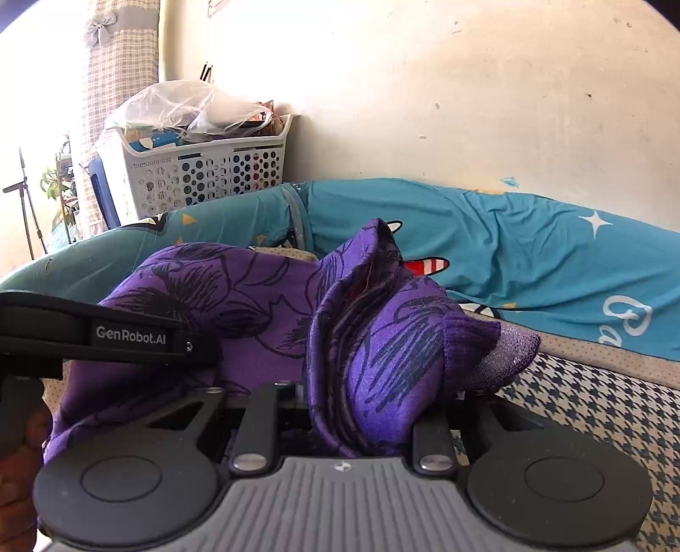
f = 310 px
Which of the spot at pixel (238, 44) and the spot at pixel (129, 299) is at the front, depth-wise? Answer: the spot at pixel (129, 299)
Which sits in front relative to the camera, the spot at pixel (489, 467) or the spot at pixel (205, 85)? Answer: the spot at pixel (489, 467)
How far is the spot at pixel (559, 263) from where the picture was taken? Answer: roughly 13.2 inches
how far away is the spot at pixel (129, 299) from the spot at pixel (489, 467) Answer: roughly 7.0 inches
camera to the spot at pixel (305, 127) distance pls Answer: roughly 25.6 inches
Please tell me the depth of the spot at pixel (347, 171) as seen from the camera. Answer: roughly 24.4 inches
